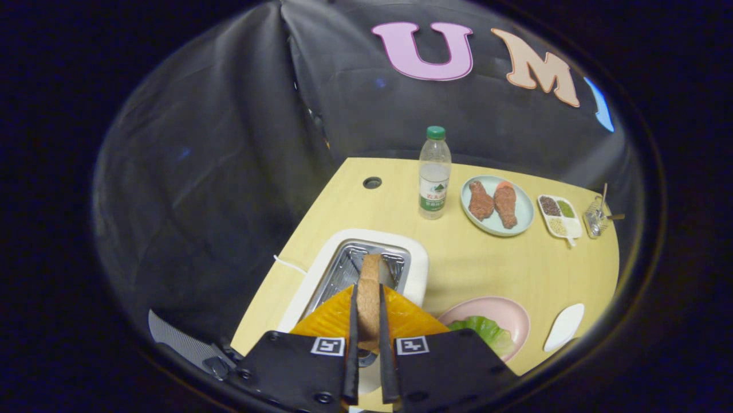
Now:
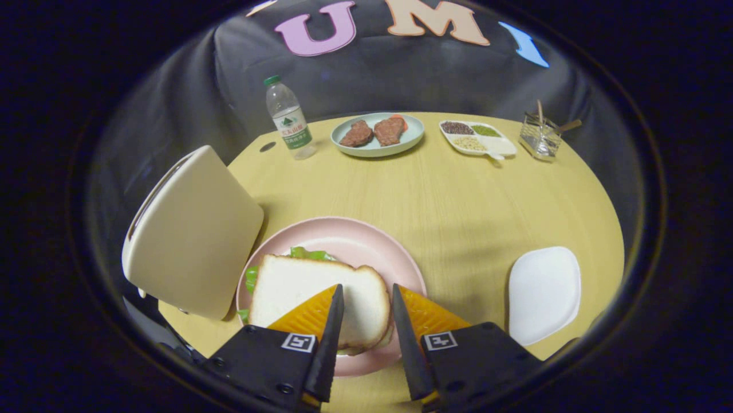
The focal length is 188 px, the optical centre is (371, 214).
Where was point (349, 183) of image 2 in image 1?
[486, 260]
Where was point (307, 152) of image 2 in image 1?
[438, 214]
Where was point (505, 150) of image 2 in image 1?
[576, 233]
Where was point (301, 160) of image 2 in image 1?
[430, 221]
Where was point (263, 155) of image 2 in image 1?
[372, 194]
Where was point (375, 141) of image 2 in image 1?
[496, 215]
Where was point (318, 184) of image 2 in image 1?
[460, 256]
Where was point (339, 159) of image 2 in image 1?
[471, 229]
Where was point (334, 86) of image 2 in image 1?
[439, 125]
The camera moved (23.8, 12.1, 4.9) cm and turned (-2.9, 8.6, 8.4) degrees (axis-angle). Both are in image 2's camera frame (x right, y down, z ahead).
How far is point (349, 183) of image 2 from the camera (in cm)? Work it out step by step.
Match in image 1: (486, 260)
Lens distortion: too large to triangulate
Depth by eye ≈ 31.7 cm
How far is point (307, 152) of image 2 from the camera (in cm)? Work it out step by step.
Match in image 1: (438, 214)
Lens distortion: too large to triangulate
Depth by eye ≈ 39.3 cm
